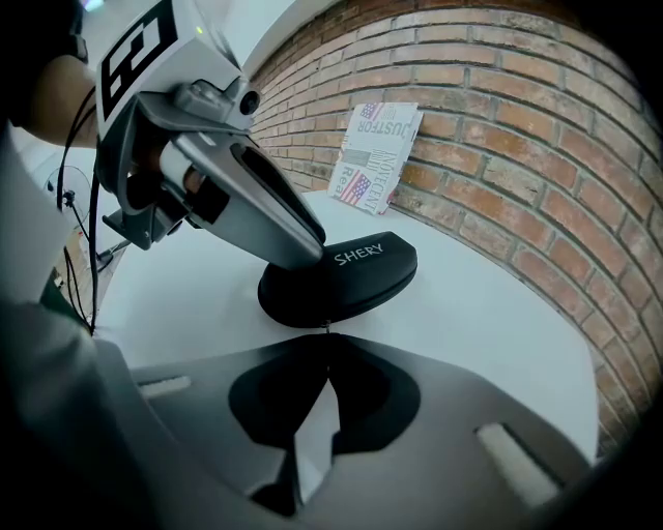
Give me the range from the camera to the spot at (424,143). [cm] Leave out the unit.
26.2
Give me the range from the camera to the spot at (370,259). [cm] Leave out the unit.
12.2
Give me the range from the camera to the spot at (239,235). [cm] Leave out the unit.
7.0
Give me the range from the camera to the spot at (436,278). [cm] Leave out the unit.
19.3
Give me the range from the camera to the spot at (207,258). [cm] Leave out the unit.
19.2
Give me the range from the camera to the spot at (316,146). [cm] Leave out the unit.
51.8
